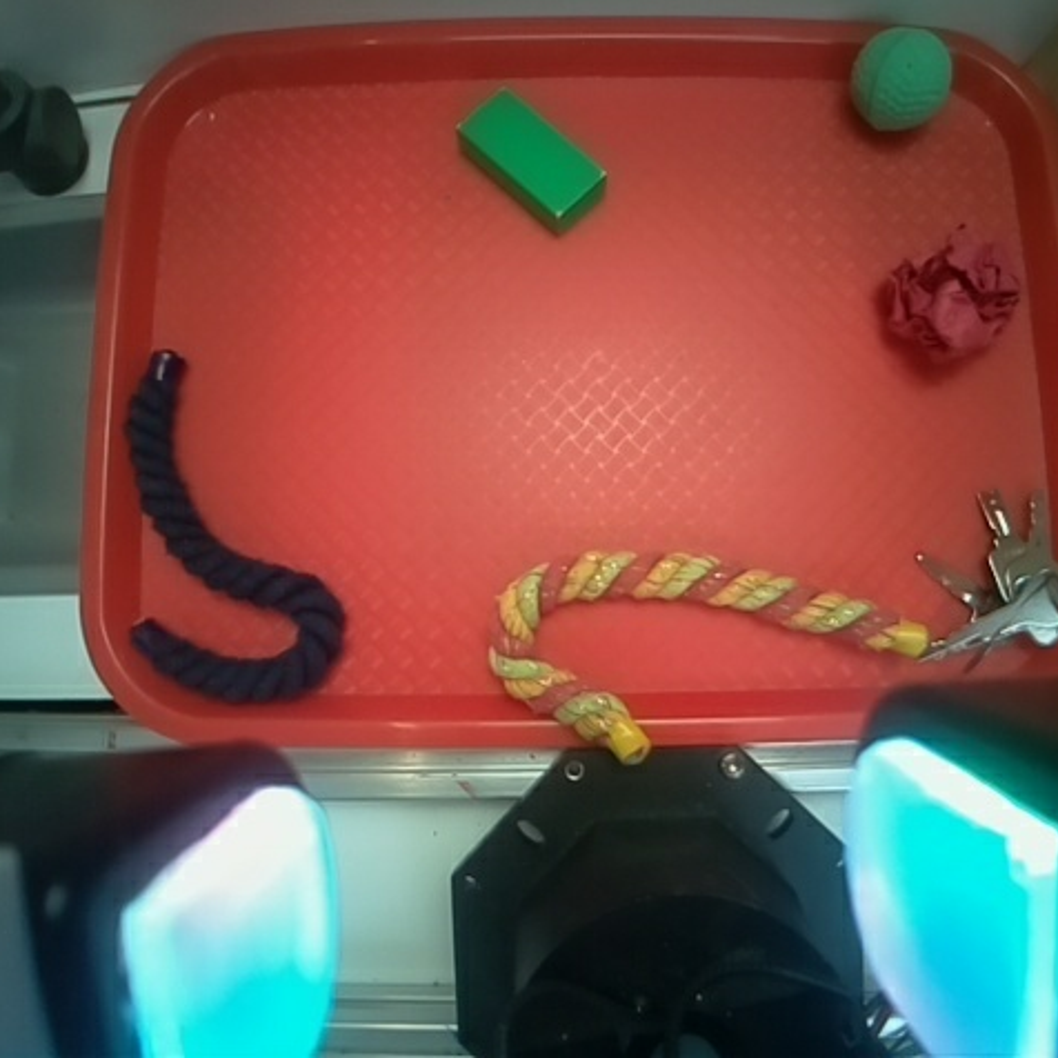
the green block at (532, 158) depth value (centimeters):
30.0
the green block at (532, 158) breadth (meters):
0.032
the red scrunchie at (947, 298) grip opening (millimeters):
57
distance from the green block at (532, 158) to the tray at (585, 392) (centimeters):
10.0
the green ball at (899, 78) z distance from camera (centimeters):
28.6
